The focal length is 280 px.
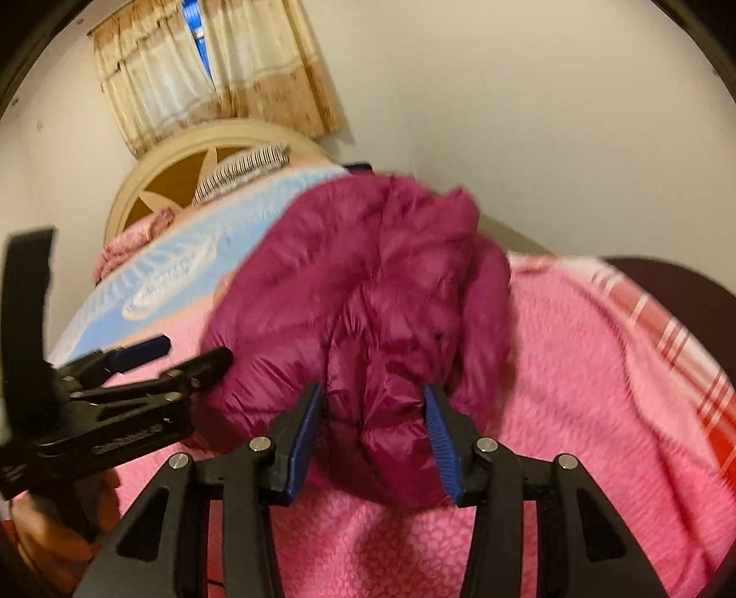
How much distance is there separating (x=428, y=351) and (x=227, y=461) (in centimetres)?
10.1

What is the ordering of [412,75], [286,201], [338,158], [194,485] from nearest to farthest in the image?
1. [194,485]
2. [286,201]
3. [412,75]
4. [338,158]

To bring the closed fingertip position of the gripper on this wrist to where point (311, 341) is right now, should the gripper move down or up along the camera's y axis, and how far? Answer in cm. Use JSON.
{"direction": "up", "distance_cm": 2.4}

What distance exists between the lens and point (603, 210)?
2.229 ft

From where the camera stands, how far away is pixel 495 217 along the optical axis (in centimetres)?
132.7

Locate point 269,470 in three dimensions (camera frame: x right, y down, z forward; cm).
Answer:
(-2.9, 4.4, 7.0)

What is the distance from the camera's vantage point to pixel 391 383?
4.97 inches

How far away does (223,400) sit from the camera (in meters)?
0.138

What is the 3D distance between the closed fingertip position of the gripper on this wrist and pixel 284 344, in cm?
5.3

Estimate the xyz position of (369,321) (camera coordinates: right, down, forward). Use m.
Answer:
(-0.001, 0.002, 0.149)

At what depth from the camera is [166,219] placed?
4.181 feet

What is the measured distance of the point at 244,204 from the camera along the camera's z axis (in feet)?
2.808

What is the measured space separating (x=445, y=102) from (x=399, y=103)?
0.476m

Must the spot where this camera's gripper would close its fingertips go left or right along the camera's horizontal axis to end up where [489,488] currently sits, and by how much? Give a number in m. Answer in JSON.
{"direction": "right", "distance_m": 0.030}

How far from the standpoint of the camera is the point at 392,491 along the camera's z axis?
0.126 meters

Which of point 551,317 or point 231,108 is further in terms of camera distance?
point 231,108

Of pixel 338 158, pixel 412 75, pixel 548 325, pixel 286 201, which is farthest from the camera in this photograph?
pixel 338 158

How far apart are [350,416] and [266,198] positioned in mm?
862

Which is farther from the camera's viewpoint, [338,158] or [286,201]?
[338,158]

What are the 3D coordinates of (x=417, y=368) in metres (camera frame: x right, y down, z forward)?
(0.022, 0.024, 0.132)

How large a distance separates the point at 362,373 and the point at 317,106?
1.816 m

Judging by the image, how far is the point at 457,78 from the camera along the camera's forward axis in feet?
3.093

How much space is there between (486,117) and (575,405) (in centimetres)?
130.0

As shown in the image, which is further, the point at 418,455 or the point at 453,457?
the point at 418,455

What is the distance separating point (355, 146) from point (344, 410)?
1892mm

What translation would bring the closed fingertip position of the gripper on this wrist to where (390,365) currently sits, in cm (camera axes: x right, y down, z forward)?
(0.8, -1.4, 0.4)

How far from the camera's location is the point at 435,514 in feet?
0.426
